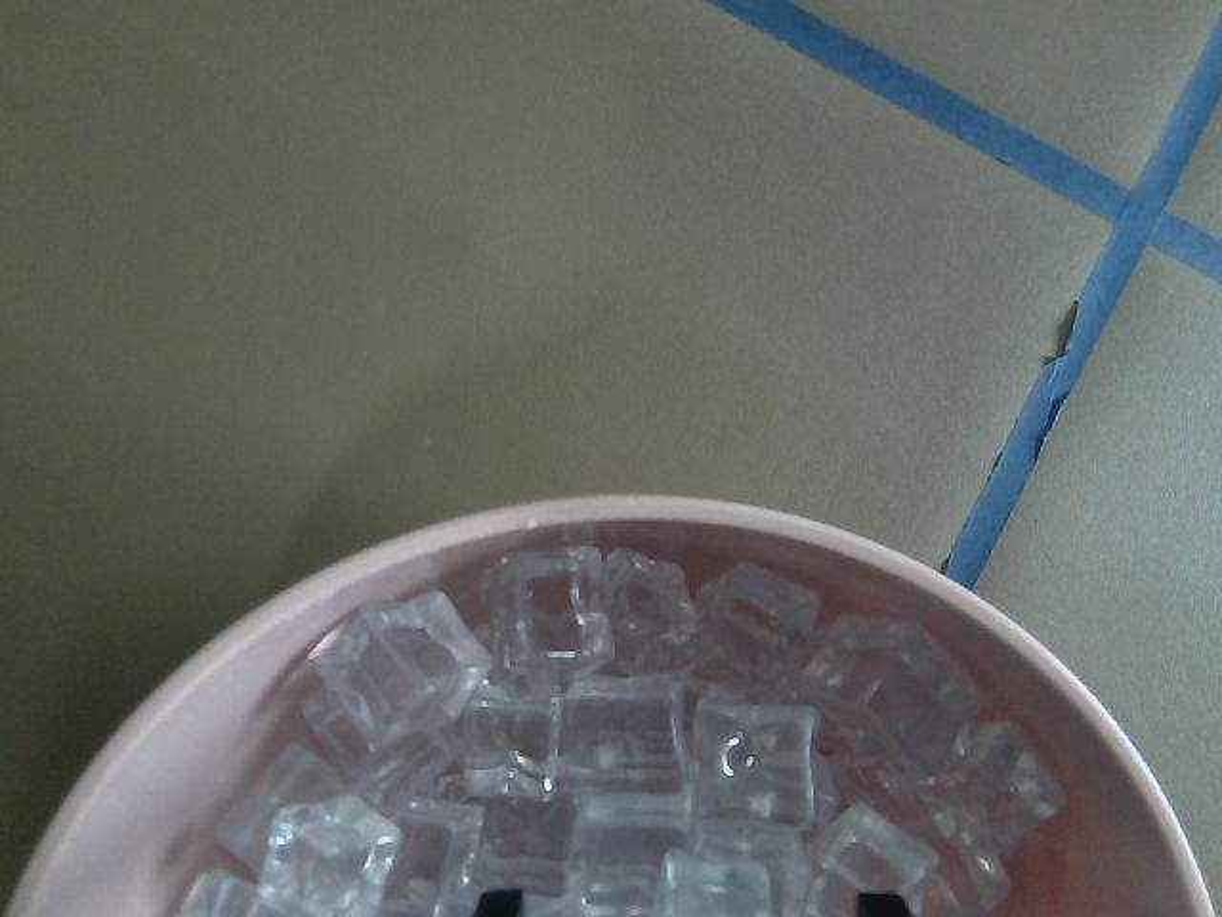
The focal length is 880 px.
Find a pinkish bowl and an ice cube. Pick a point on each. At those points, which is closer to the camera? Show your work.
Pinkish bowl: at (125, 845), depth: about 15.2 cm
Ice cube: at (333, 849), depth: about 17.2 cm
Depths: 15.2 < 17.2
Closer: pinkish bowl
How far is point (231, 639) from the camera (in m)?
0.131
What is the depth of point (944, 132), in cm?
23.5
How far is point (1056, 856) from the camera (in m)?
0.174
